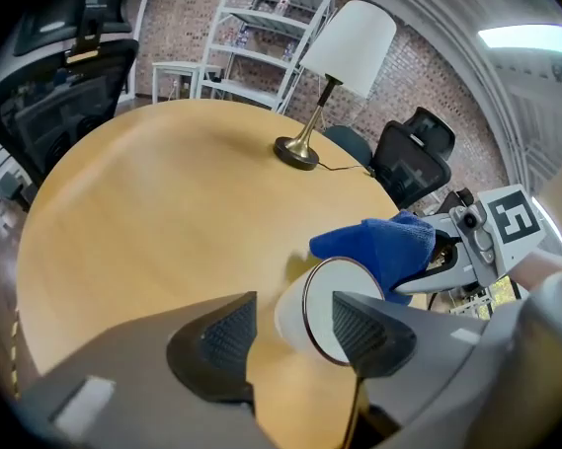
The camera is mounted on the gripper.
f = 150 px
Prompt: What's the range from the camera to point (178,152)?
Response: 25.5 cm.

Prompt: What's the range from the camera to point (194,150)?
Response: 27.3 cm.

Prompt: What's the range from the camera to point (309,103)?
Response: 166.8 cm.

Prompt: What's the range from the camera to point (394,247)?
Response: 12.4 cm.

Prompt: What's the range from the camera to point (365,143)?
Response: 89.2 cm.

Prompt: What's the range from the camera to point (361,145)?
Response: 89.7 cm.

